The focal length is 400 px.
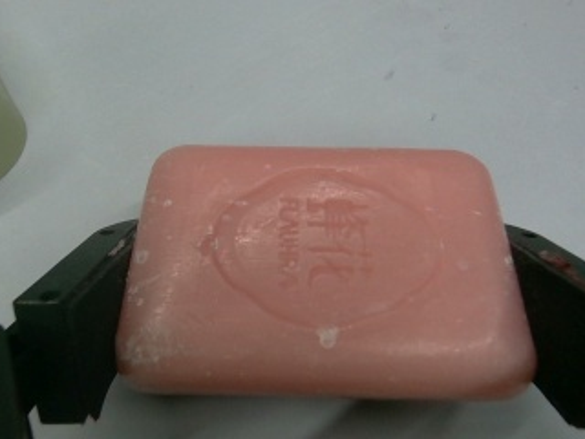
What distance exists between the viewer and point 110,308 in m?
0.071

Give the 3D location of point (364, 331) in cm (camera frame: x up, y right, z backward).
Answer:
(-1.9, 1.2, -6.8)

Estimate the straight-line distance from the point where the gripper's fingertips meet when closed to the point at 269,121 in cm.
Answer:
4.3

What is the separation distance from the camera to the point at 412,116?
132mm

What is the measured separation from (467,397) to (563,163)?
92 millimetres

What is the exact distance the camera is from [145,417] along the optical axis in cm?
8.7

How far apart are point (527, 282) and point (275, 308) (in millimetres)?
48

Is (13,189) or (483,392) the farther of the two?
(13,189)

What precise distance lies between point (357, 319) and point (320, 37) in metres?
0.116

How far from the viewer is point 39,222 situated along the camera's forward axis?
0.107 metres

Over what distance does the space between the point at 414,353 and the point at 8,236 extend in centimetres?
10.7

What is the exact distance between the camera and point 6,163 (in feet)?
0.370

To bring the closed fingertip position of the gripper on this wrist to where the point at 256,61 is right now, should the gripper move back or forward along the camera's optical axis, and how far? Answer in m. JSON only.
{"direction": "forward", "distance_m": 0.027}

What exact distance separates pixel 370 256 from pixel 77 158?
0.095 m

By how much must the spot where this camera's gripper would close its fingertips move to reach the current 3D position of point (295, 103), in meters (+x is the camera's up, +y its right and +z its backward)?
(0.046, -0.002, -0.018)

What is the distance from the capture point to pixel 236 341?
66mm

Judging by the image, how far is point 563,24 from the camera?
158 mm

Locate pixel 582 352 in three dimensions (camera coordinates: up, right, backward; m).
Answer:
(-0.022, 0.048, -0.068)

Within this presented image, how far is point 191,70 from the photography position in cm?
13.7

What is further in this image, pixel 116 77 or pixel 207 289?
pixel 116 77

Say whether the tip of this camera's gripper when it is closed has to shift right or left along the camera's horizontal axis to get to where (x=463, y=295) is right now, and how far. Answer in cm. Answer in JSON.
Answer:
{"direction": "right", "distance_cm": 2.7}

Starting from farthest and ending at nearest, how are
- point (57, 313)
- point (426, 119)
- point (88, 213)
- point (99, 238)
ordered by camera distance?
point (426, 119) → point (88, 213) → point (99, 238) → point (57, 313)

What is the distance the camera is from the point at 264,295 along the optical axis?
2.74 inches

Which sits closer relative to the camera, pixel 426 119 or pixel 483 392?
pixel 483 392

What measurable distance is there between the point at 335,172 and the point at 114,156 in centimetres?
7.4

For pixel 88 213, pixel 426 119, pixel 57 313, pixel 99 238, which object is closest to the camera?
pixel 57 313

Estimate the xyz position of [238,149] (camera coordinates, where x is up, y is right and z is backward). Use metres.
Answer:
(0.015, -0.012, -0.085)
